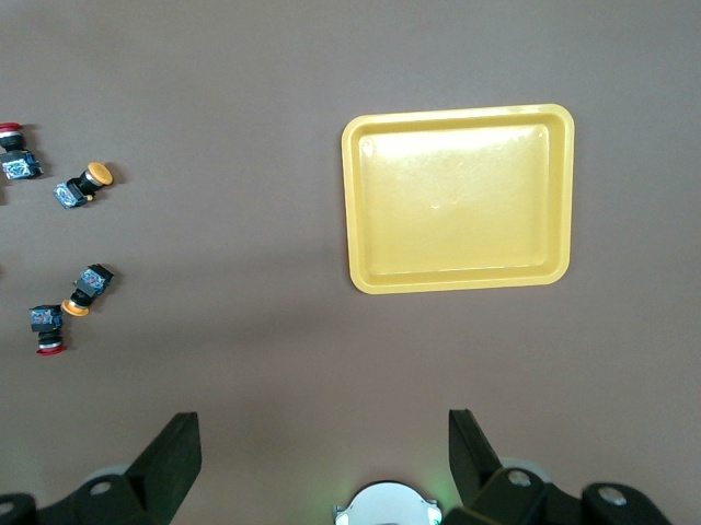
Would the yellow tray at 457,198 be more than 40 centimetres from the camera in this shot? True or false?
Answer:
True
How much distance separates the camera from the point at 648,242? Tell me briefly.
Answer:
The depth of the point at 648,242 is 65.4 centimetres.
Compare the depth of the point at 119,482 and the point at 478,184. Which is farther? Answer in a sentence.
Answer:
Of the point at 119,482 and the point at 478,184, the one with the larger depth is the point at 478,184.
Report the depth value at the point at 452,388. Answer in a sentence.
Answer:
Along the camera's viewing axis, the point at 452,388 is 70.9 centimetres out.
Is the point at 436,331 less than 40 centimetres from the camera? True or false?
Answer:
False
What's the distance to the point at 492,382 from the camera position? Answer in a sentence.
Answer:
In this image, the depth of the point at 492,382 is roughly 70.6 centimetres.
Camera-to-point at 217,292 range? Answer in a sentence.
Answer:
In camera coordinates, the point at 217,292 has a depth of 68.3 centimetres.
